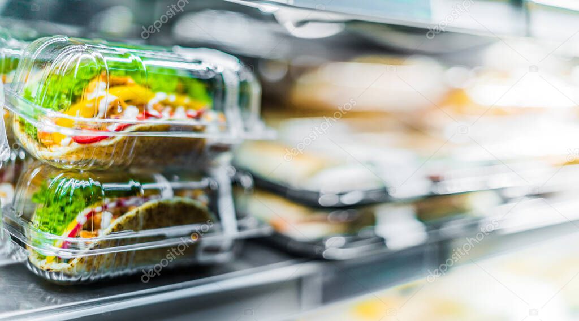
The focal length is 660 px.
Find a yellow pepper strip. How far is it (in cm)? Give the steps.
Position in the image: (132, 94)
Endpoints: (108, 90), (152, 97)
Span in the image = sqrt((152 - 108)^2 + (97 - 90)^2) = 45 px
Real span: about 3.3 cm
Distance from the camera = focal length * real span / span in the image = 660 * 3.3 / 45 = 48.4 cm
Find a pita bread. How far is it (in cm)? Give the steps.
Position in the image: (120, 150)
Endpoints: (21, 143), (205, 150)
Span in the image = sqrt((205 - 21)^2 + (150 - 143)^2) = 184 px
Real span: about 14.0 cm
Distance from the camera = focal length * real span / span in the image = 660 * 14.0 / 184 = 50.2 cm
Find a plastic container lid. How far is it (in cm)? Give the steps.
Position in the image: (121, 105)
Endpoints: (8, 98), (258, 110)
Span in the image = sqrt((258 - 8)^2 + (110 - 98)^2) = 250 px
Real span: about 18.5 cm
Distance from the camera = focal length * real span / span in the image = 660 * 18.5 / 250 = 48.8 cm
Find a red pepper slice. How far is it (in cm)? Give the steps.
Position in the image: (88, 139)
Endpoints: (72, 140), (110, 136)
Span in the image = sqrt((110 - 72)^2 + (140 - 136)^2) = 38 px
Real span: about 2.7 cm
Distance from the camera = focal length * real span / span in the image = 660 * 2.7 / 38 = 46.9 cm
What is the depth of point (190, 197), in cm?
54.0
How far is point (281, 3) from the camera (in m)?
0.504
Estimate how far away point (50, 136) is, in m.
0.464
